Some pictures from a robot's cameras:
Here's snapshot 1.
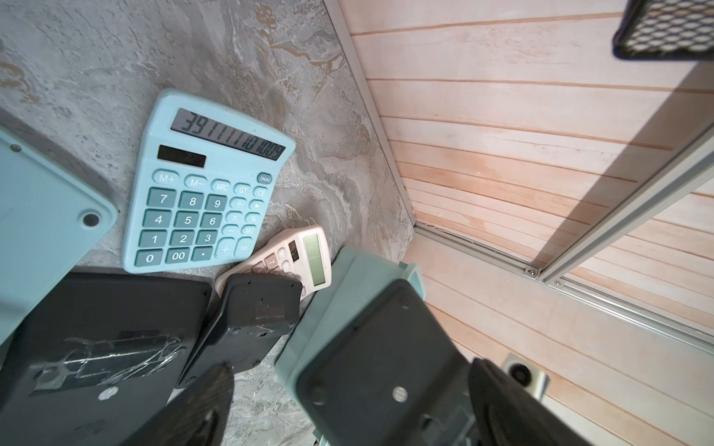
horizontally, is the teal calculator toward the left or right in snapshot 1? Left
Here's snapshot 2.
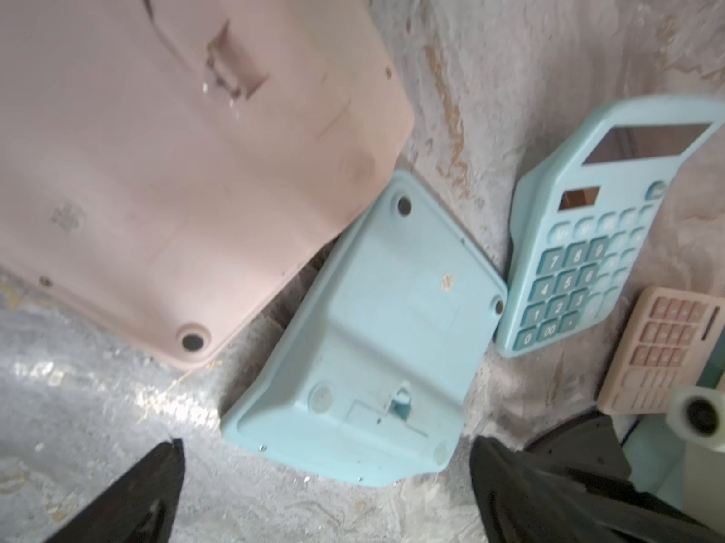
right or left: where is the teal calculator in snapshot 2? Right
